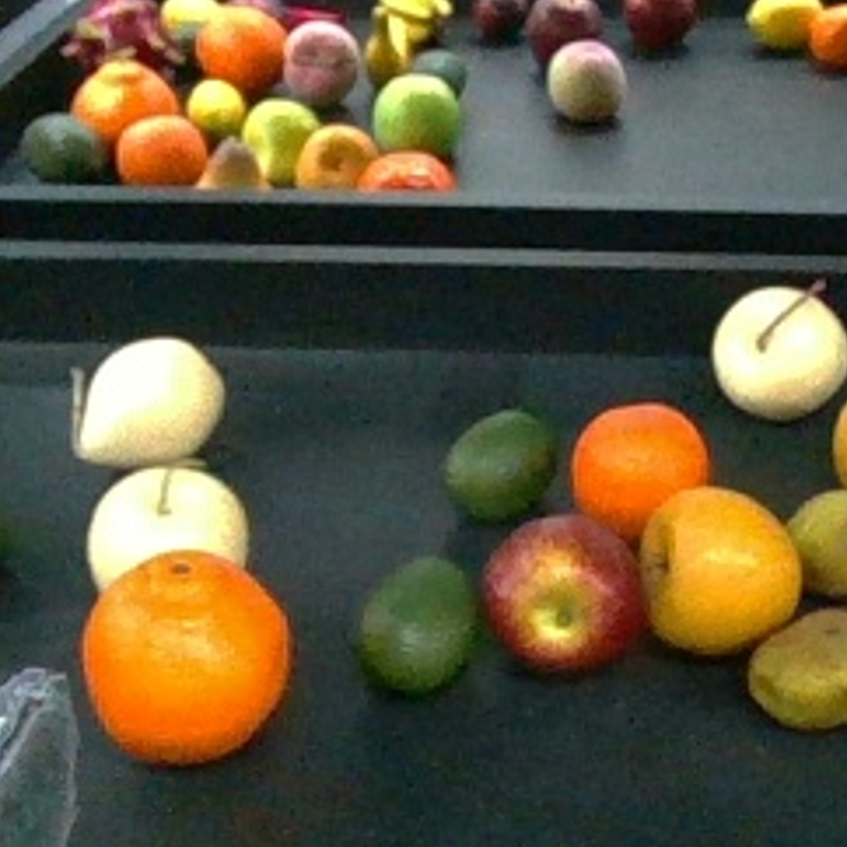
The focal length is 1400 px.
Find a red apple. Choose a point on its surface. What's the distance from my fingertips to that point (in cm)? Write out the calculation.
Where the fingertips would meet: at (624, 725), depth ≈ 10.0 cm
Red apple: at (565, 596), depth ≈ 68.5 cm
Ahead = object depth − fingertip depth = 68.5 − 10.0 = 58.5 cm
Right of the fingertips ≈ 1.7 cm
Down from the fingertips ≈ 6.8 cm
Total distance = √(ahead² + right² + down²) = √(58.5² + 1.7² + 6.8²) = 58.9 cm
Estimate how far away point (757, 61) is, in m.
1.633
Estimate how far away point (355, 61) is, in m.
1.542
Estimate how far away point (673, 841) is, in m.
0.616
